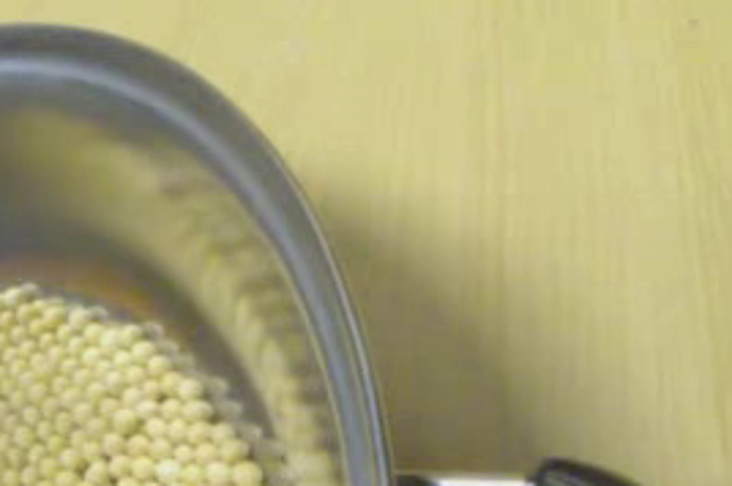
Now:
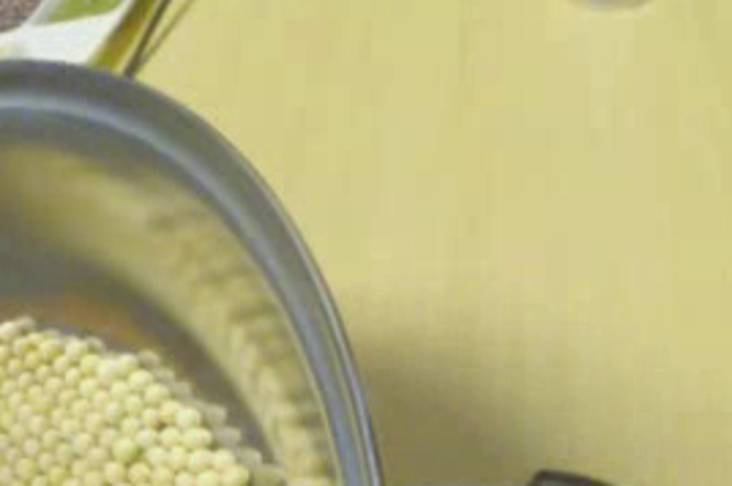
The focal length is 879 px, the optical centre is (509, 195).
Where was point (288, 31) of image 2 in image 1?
out of view
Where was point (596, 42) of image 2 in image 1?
out of view
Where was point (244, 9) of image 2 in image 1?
out of view
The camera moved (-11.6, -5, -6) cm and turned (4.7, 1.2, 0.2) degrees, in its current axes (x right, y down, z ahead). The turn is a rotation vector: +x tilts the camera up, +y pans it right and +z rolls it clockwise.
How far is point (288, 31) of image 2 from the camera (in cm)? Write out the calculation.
Match in image 1: out of view, so can't triangulate
Estimated depth ≈ 49.9 cm
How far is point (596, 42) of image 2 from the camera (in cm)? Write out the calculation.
Match in image 1: out of view, so can't triangulate
Estimated depth ≈ 45.0 cm
